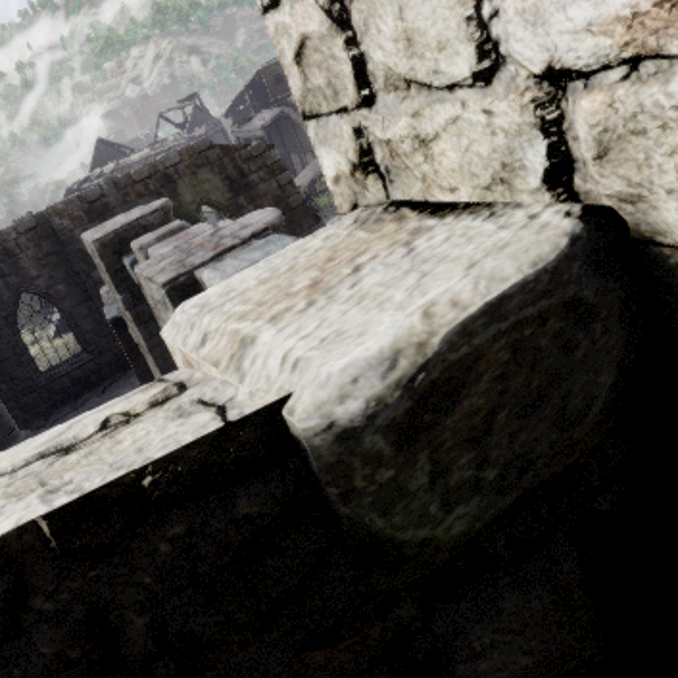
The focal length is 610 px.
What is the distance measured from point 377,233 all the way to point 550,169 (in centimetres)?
40

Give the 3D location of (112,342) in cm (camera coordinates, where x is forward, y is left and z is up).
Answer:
(2028, 782, -13)

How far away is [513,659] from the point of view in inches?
55.7

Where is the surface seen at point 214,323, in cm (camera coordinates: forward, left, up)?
(134, 28, 4)

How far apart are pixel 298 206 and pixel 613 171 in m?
22.2

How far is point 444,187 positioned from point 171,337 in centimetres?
76

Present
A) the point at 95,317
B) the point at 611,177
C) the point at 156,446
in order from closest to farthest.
the point at 156,446, the point at 611,177, the point at 95,317

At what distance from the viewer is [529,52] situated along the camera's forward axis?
3.67 feet

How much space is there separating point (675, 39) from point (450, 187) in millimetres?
616

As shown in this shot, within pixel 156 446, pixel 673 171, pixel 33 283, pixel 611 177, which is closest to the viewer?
pixel 156 446

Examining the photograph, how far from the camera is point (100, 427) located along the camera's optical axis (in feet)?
3.88

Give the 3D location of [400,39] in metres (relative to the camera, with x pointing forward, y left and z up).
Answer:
(1.34, -0.13, 0.67)

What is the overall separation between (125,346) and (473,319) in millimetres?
13844

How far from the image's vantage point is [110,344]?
20.3 metres

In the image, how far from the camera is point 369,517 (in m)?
1.06

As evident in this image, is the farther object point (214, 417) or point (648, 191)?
point (648, 191)

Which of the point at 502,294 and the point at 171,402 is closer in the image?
the point at 502,294

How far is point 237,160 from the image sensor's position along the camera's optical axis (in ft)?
69.0

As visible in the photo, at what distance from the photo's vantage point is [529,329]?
110 cm

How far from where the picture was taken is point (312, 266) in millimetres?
1435

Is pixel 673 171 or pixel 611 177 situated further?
pixel 611 177

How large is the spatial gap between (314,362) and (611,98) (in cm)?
66

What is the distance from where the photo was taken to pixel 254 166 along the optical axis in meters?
21.4
